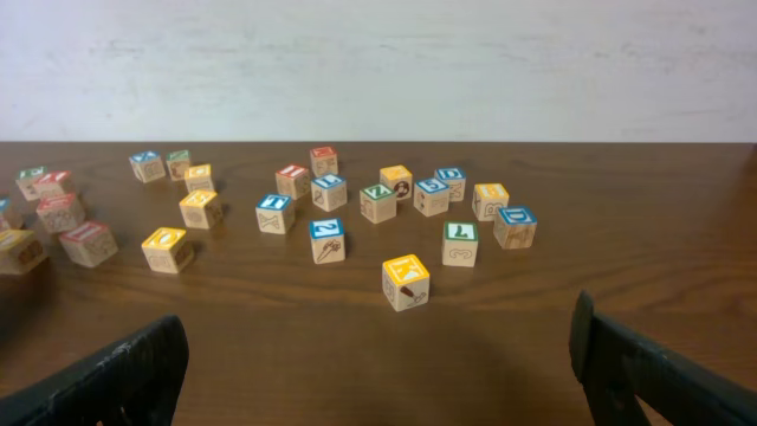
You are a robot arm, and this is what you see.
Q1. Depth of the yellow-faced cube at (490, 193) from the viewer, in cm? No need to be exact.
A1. 42

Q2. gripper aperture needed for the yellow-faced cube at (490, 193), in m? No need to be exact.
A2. 0.04

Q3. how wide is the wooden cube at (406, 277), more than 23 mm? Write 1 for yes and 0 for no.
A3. 1

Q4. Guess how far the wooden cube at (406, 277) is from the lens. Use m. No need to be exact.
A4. 0.30

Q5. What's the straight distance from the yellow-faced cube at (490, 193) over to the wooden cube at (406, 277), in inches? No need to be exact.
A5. 7

